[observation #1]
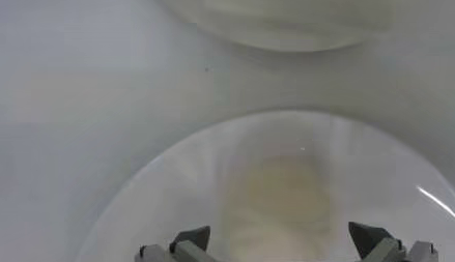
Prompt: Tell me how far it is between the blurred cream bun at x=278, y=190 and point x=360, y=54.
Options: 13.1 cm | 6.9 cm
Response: 13.1 cm

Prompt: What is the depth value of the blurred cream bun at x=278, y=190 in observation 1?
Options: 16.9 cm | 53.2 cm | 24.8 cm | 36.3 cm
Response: 24.8 cm

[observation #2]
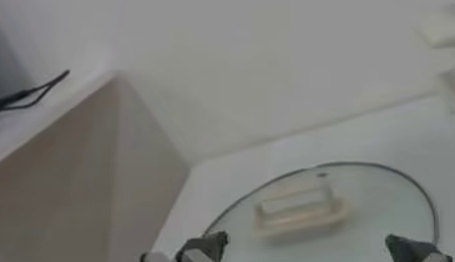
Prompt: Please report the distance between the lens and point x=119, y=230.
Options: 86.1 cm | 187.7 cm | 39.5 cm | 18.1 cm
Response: 86.1 cm

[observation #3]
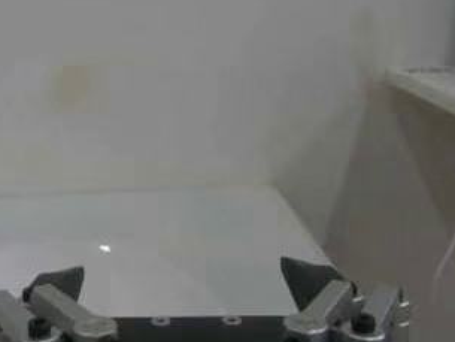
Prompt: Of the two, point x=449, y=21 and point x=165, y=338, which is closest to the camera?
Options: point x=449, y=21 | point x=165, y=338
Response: point x=165, y=338

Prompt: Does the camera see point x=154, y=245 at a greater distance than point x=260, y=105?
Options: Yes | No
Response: No

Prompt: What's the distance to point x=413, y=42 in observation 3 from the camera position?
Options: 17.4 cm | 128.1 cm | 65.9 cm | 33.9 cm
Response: 65.9 cm

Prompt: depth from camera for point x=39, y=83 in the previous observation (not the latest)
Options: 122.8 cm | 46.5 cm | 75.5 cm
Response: 75.5 cm

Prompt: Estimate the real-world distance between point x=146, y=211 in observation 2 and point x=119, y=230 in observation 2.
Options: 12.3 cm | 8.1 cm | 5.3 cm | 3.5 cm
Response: 8.1 cm

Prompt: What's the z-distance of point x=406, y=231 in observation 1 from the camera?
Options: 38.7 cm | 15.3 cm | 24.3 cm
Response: 24.3 cm

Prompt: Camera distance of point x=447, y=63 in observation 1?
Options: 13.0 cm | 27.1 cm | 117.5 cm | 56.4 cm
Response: 27.1 cm

